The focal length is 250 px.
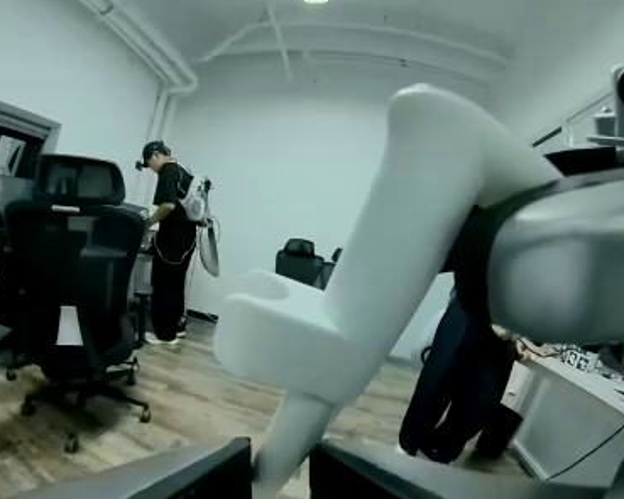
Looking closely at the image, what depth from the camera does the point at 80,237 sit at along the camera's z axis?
0.672 m

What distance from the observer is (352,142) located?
9.221 ft

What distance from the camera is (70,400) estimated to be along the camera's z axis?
0.840 m

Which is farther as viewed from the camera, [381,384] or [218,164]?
[218,164]

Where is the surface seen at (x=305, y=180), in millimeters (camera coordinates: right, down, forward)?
(-68, -756, 2823)

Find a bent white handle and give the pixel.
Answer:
(332,339)

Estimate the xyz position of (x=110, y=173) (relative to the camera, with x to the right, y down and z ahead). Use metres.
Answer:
(-0.660, -0.293, 0.727)

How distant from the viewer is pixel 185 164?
2956 millimetres

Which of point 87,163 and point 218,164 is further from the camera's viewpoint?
point 218,164

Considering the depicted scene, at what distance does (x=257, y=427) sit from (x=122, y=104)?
3.229 meters

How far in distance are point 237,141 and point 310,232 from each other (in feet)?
4.568

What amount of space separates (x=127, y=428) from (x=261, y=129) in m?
3.069

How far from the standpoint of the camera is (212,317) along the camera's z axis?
280.2 centimetres

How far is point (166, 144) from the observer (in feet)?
9.816

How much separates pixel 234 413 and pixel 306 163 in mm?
2516

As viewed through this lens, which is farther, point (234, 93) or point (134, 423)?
point (234, 93)

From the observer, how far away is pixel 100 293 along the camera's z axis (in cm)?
75.1

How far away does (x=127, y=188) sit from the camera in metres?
2.462
